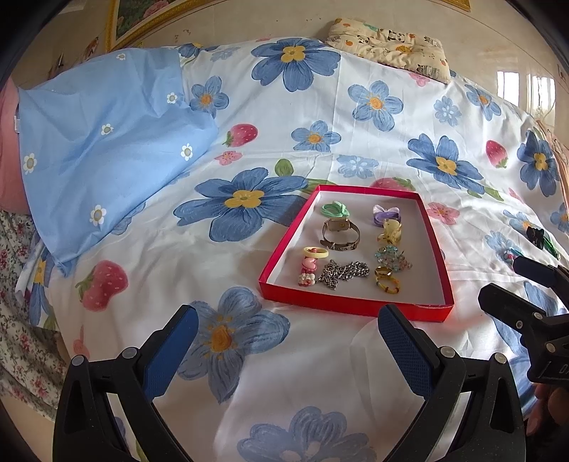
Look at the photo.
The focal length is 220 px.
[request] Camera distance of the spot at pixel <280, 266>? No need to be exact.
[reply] Approx. 29 cm
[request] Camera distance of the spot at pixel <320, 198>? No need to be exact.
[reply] Approx. 45 cm
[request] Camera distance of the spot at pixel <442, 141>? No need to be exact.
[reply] Approx. 54 cm
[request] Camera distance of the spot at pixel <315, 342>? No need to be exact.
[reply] Approx. 18 cm
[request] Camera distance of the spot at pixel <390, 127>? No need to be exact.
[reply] Approx. 55 cm
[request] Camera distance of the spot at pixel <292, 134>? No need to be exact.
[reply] Approx. 62 cm
